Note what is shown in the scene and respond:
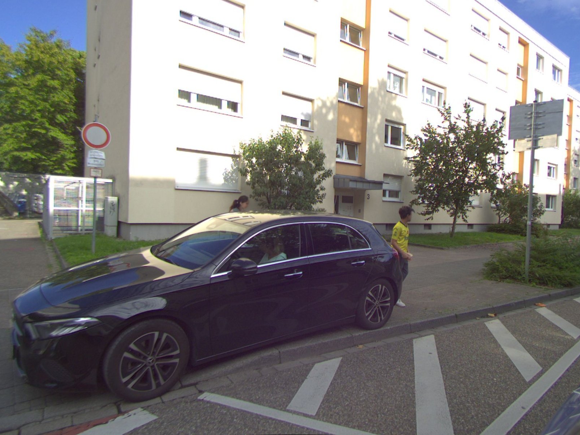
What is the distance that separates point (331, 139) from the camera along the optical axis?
640 inches

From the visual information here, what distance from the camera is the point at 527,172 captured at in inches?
1111

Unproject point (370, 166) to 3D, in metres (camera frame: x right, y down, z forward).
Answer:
(4.01, -2.43, 17.84)

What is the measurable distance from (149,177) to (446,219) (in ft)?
57.1

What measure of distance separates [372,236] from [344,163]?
13128mm

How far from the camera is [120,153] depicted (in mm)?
12769

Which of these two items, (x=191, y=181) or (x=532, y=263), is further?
(x=191, y=181)

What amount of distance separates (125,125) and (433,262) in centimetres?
1068

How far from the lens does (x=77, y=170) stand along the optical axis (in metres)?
23.2

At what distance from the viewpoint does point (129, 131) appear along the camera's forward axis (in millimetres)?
11497

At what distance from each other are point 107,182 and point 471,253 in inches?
561

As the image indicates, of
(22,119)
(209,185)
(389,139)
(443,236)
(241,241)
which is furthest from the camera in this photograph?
(22,119)

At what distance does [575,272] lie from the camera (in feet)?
24.9

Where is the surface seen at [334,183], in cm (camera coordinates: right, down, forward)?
(206, -151, 1645)

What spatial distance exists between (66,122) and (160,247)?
22.4m

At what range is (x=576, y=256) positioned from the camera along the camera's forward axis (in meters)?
8.79

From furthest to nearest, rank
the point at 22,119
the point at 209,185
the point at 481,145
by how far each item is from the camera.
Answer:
the point at 22,119 → the point at 481,145 → the point at 209,185

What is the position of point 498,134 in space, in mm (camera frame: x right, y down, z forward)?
(8820, -3388, 15057)

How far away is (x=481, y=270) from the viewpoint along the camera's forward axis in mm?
9162

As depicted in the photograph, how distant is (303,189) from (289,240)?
8.04m

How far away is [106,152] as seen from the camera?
602 inches

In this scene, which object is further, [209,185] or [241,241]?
[209,185]

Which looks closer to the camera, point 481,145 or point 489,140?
point 481,145
